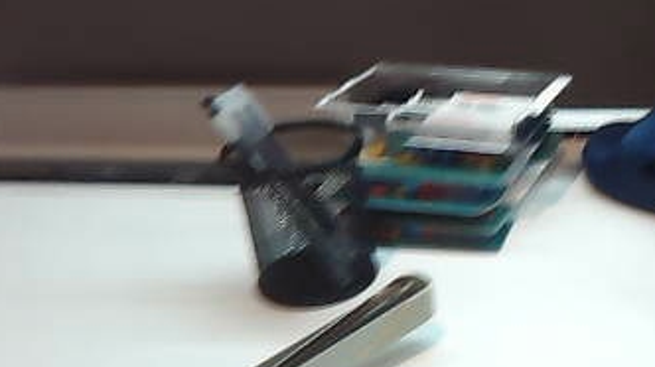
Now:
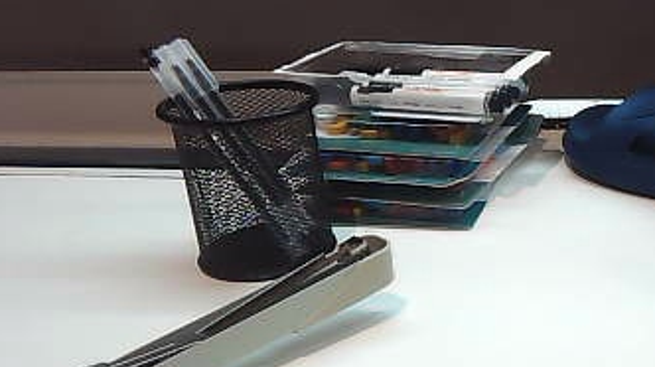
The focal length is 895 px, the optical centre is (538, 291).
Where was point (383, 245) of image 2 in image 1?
[427, 283]
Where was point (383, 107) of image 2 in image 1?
[417, 134]
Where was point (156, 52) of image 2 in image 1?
[217, 100]
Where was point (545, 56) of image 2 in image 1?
[567, 81]
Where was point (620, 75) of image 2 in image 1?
[635, 88]
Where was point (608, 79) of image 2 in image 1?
[624, 91]
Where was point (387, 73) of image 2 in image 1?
[420, 97]
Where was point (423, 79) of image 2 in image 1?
[453, 107]
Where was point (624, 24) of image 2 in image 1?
[638, 41]
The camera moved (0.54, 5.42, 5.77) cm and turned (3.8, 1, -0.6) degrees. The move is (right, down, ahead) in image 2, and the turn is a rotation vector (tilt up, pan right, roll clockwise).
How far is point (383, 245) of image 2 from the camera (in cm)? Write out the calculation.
Same point in image 1: (427, 283)
Lens distortion: small
Corrected for the turn = (427, 283) rotated by (-3.8, -1, 0.6) degrees = (411, 341)
Shift in y = 341 - 245 = 96 px
Pixels from centre = 341 - 291 = 50 px
Depth = (focal length * move down - pixels from centre * move ahead) / shift = (895 * 5.42 - 50 * 5.77) / 96 = (4850.9 - 288.5) / 96 = 4562.4 / 96 = 47.5 cm
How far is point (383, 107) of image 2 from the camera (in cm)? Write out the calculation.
Same point in image 1: (417, 134)
Lens distortion: small
Corrected for the turn = (417, 134) rotated by (-3.8, -1, 0.6) degrees = (404, 193)
Shift in y = 193 - 107 = 86 px
Pixels from centre = 193 - 291 = -98 px
Depth = (focal length * move down - pixels from centre * move ahead) / shift = (895 * 5.42 - (-98) * 5.77) / 86 = (4850.9 - (-565.46)) / 86 = 5416.36 / 86 = 63.0 cm
